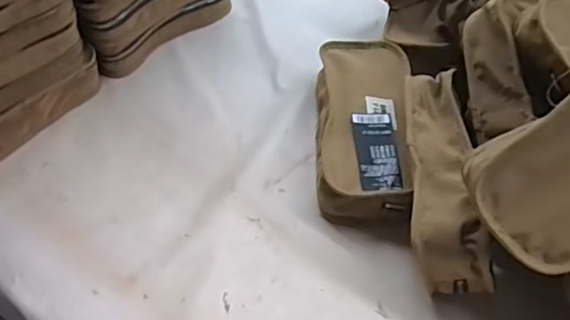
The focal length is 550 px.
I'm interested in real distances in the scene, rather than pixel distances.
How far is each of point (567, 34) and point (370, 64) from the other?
19.8cm

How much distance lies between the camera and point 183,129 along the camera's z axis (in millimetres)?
548

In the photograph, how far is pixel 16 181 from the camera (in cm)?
52.0

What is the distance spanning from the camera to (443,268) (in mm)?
391

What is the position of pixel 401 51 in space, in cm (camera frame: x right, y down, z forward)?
(11.7, -10.8, 54.9)

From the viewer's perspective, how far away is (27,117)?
0.530m

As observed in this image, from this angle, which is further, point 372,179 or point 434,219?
point 372,179

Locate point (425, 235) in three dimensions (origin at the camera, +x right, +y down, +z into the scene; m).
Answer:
(0.098, 0.052, 0.380)

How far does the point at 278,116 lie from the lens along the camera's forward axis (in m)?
0.561

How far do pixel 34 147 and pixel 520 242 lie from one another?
449mm

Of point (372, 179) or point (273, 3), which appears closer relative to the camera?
point (372, 179)

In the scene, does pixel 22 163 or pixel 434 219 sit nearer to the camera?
pixel 434 219

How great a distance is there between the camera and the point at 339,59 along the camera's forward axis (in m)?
0.543

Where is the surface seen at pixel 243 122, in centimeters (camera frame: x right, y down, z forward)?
(-4.2, -3.8, 55.5)

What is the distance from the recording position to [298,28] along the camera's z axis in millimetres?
636

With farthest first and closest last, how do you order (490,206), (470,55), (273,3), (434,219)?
(273,3) → (470,55) → (434,219) → (490,206)

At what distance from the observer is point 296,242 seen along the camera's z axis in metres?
0.471

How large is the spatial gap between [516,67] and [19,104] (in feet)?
1.430

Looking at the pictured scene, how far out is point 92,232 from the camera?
48.2cm

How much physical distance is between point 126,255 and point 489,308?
299 mm

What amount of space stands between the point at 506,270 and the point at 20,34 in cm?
45.6

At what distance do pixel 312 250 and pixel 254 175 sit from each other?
93 millimetres

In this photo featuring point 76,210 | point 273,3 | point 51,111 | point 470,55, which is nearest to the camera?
point 470,55
